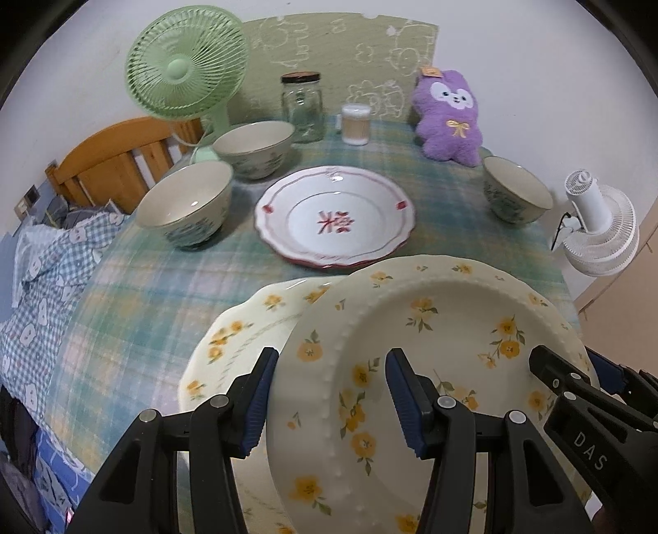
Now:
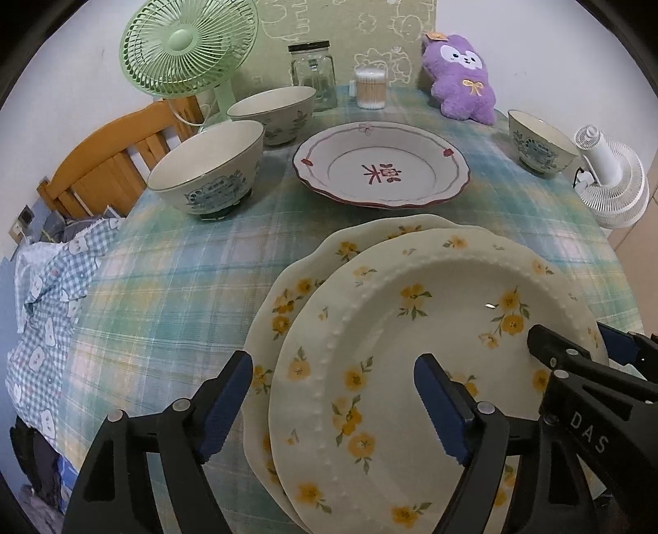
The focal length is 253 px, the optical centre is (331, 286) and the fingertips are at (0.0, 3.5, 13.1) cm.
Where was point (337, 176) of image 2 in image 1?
[295, 221]
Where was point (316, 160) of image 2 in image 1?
[278, 206]
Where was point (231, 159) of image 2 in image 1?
[199, 209]
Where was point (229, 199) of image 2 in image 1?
[199, 238]
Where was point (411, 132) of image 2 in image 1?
[374, 180]
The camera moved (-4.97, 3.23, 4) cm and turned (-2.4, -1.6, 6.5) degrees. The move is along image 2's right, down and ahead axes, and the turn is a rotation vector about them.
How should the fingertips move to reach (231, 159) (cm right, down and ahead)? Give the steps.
Match in image 1: (199, 209)
Lens distortion: too large to triangulate
Depth ≈ 16.7 cm
Right of the camera ≈ -7.8 cm
Down from the camera ≈ -9.8 cm
From the fingertips = (right, down, depth) - fingertips = (-7.8, -9.8, 16.7) - (0.0, 3.5, 13.1) = (-7.8, -13.3, 3.6) cm
Between the fingers? no
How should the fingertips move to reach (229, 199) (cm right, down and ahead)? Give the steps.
Match in image 1: (199, 238)
Lens distortion: too large to triangulate
Depth ≈ 20.4 cm
Right of the camera ≈ -9.2 cm
Down from the camera ≈ -7.8 cm
From the fingertips = (right, down, depth) - fingertips = (-9.2, -7.8, 20.4) - (0.0, 3.5, 13.1) = (-9.2, -11.3, 7.3) cm
Between the fingers? no
